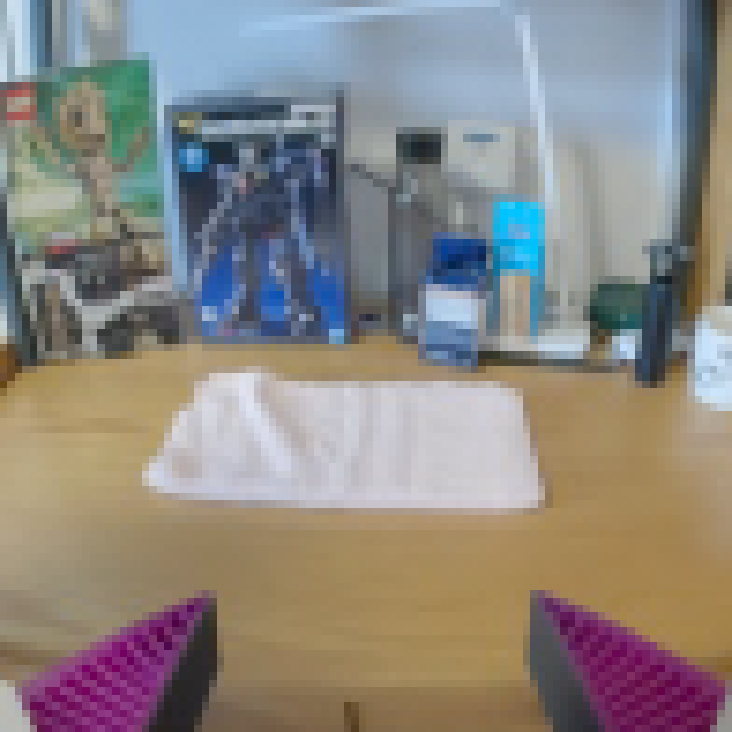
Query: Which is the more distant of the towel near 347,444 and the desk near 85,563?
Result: The towel, it's more distant.
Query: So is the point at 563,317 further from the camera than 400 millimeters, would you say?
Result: yes
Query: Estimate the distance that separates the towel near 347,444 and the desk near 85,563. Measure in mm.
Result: approx 262 millimeters
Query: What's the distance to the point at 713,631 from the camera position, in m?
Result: I'd say 0.403 meters.
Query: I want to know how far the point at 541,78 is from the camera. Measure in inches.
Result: Depth: 30.9 inches.
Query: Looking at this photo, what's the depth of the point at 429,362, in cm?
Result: Looks like 76.9 centimeters.
